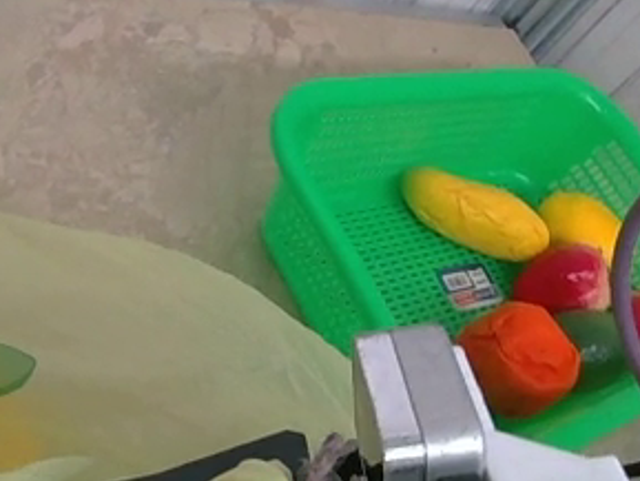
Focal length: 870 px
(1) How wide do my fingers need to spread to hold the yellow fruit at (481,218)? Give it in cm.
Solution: 4.8 cm
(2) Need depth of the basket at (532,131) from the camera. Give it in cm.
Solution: 72.7 cm
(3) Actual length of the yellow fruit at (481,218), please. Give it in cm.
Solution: 11.6 cm
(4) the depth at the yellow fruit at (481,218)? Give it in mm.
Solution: 640 mm
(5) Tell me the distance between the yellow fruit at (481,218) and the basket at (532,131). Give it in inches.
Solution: 5.1 in
